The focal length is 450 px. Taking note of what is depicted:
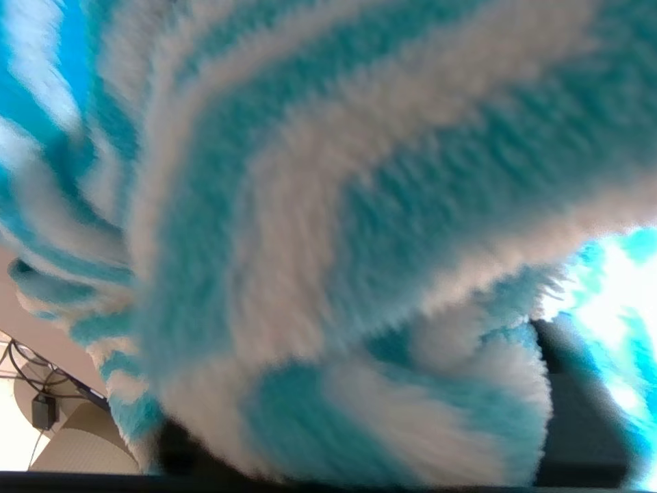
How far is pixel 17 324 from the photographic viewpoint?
160 mm

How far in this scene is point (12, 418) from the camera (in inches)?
50.69

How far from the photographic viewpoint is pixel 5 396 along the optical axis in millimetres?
1251

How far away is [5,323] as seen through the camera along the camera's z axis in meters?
0.160

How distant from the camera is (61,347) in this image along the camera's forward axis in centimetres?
17.6

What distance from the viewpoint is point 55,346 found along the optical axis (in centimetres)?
17.4

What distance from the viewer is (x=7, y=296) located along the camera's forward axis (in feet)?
0.509

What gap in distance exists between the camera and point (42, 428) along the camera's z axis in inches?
49.46
